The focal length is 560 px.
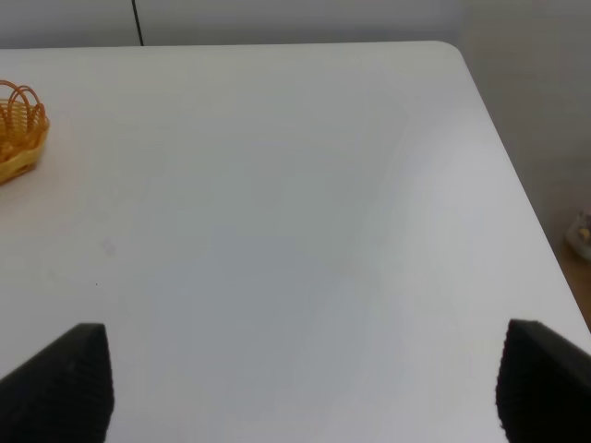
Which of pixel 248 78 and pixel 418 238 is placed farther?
pixel 248 78

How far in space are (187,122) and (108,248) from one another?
180mm

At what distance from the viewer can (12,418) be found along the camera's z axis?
3.12 inches

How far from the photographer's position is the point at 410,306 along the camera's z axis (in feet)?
1.495

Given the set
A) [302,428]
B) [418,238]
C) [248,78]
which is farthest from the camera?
[248,78]

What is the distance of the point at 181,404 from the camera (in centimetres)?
39.3

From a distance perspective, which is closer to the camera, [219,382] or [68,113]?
[219,382]

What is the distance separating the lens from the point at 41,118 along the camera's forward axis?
1.723 feet

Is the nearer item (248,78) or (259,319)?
(259,319)

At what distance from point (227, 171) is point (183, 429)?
25.5 centimetres

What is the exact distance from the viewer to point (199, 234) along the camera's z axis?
1.626 ft

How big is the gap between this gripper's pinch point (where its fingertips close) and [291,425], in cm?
28.8

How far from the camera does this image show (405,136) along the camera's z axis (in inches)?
23.55

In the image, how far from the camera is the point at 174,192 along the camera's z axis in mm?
529

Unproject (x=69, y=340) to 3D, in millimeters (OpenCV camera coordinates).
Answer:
(-42, 22, 105)

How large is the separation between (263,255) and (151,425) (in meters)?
0.164

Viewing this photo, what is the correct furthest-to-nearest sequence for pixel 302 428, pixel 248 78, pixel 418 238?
pixel 248 78 > pixel 418 238 > pixel 302 428

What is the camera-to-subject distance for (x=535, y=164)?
110.2cm

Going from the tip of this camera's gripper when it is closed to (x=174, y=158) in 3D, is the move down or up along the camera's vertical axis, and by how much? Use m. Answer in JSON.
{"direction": "up", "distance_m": 0.093}

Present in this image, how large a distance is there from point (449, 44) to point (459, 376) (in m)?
0.462

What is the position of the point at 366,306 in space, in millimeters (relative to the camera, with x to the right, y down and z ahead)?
(55, 68, 454)

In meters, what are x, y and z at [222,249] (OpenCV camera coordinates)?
(-0.065, 0.024, 0.486)

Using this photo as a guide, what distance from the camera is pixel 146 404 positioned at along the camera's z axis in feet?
1.287

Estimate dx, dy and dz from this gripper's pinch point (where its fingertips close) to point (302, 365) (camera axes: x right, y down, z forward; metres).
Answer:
(0.001, 0.076, 0.297)

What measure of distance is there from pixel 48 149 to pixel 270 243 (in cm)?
24.8

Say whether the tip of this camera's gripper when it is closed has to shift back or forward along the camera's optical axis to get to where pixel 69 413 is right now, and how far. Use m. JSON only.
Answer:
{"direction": "back", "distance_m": 0.024}

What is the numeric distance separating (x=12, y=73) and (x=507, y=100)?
72.2 cm
